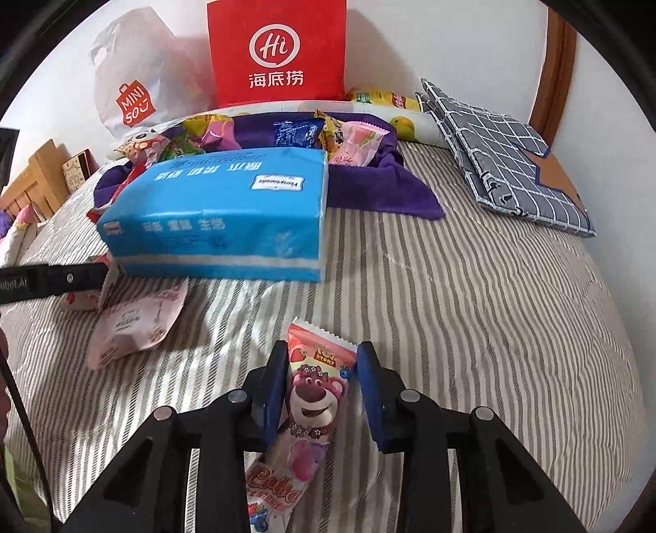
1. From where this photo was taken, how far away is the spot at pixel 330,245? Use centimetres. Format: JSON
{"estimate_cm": 18.1}
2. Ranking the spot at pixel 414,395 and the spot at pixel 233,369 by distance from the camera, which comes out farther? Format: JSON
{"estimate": "spot at pixel 233,369"}
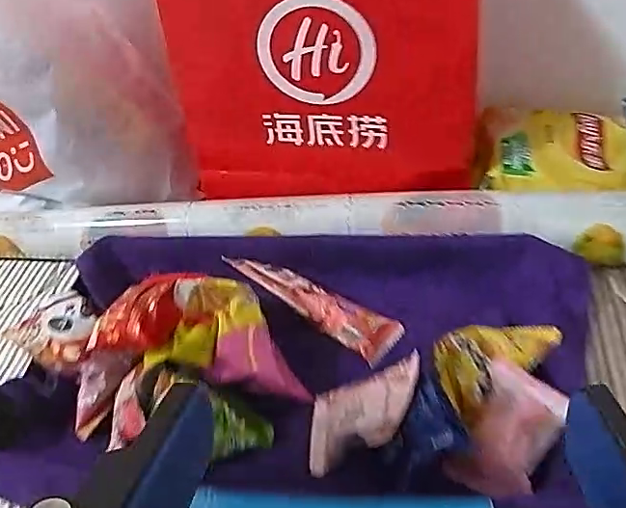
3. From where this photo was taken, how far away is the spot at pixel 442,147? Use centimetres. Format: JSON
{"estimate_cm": 42.5}
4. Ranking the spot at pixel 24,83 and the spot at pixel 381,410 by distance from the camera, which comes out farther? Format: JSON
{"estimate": "spot at pixel 24,83"}
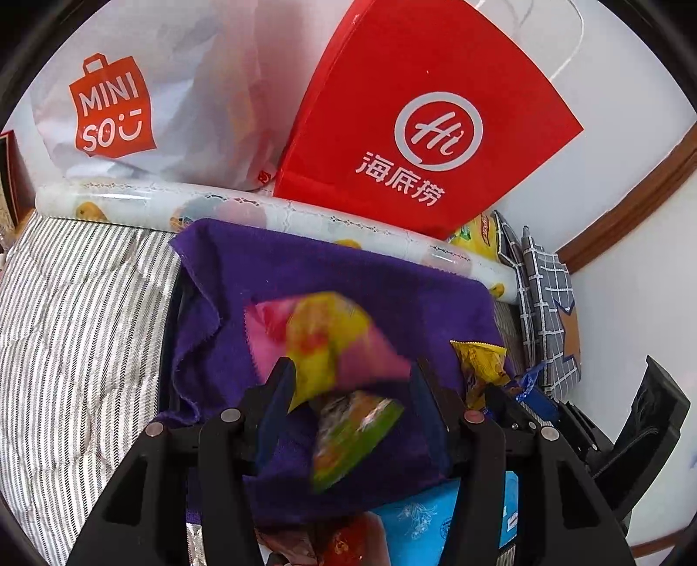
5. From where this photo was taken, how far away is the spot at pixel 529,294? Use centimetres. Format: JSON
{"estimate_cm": 36.5}
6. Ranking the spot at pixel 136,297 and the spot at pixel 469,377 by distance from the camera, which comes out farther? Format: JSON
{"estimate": "spot at pixel 469,377"}
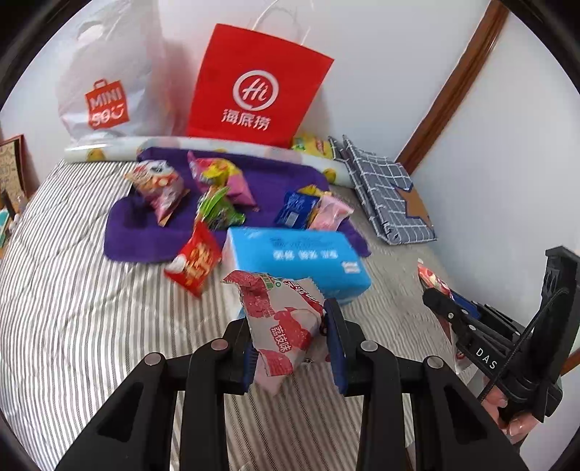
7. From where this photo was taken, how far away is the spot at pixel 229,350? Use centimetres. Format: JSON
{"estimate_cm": 7.1}
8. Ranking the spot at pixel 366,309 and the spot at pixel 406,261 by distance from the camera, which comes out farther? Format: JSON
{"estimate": "spot at pixel 406,261"}
